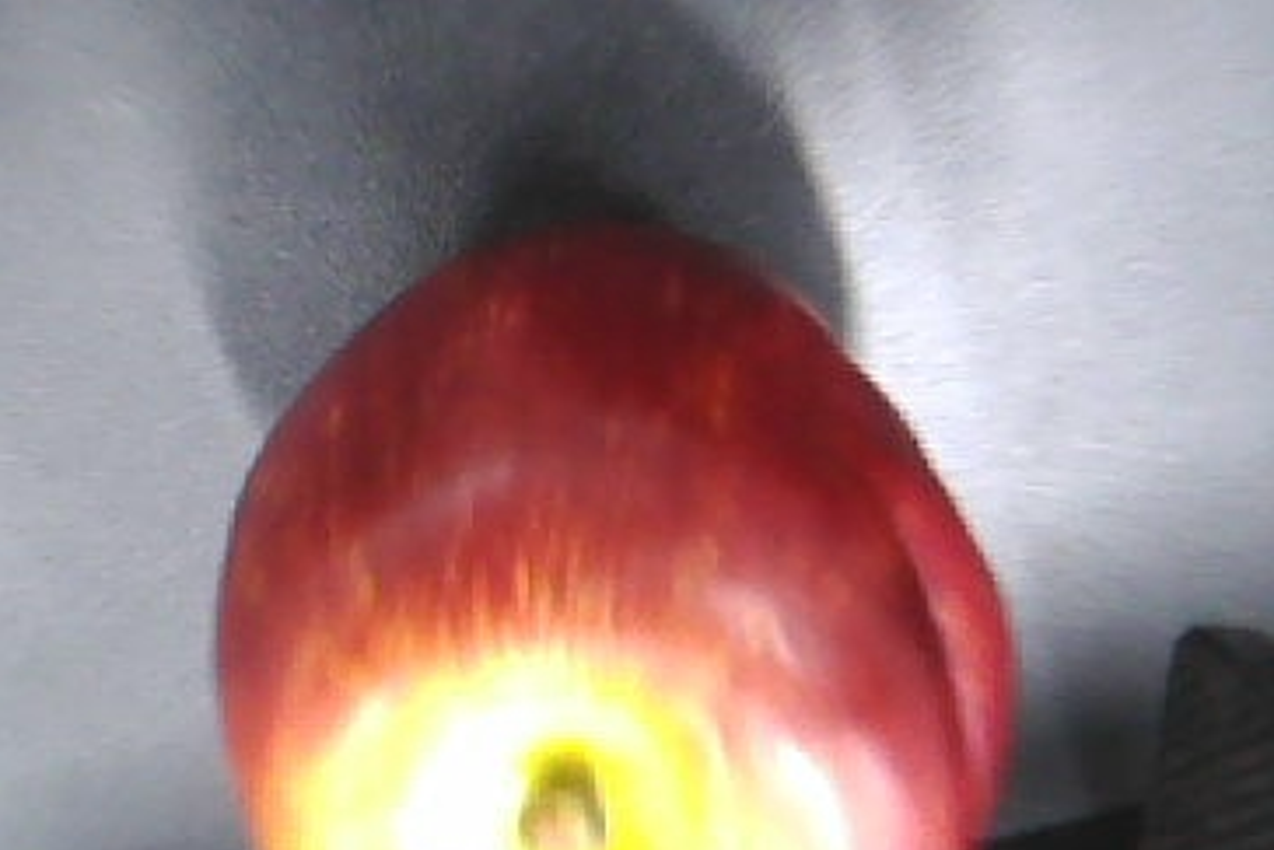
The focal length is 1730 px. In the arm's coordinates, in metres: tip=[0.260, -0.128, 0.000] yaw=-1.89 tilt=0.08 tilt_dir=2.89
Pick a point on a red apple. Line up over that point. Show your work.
Red apple: pixel (617, 652)
Going straight down, the gripper lands at: (553, 645)
Gap right in the image ≈ 0.004 m
Gap up in the image ≈ -0.001 m
Image right, in the arm's axes = (cos(yaw), sin(yaw)) = (cos(-1.89), sin(-1.89)) = (-0.314, -0.949)
Image up, in the arm's axes = (-sin(yaw), cos(yaw)) = (0.949, -0.314)
Move = gap right × image right + gap up × image up = 0.004 × (-0.314, -0.949) + (-0.001) × (0.949, -0.314) = (-0.002, -0.003) m
Target = tip + move = (0.260, -0.128) + (-0.002, -0.003) = (0.258, -0.131) m
Length of the move = √((-0.002)² + (-0.003)²) = 0.004 m
Already lined up (within 0.02 m)? 0.004 < 0.02, so yes
